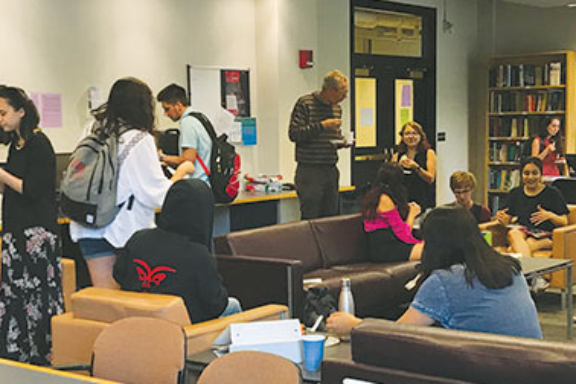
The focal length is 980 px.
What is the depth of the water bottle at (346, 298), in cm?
457.4
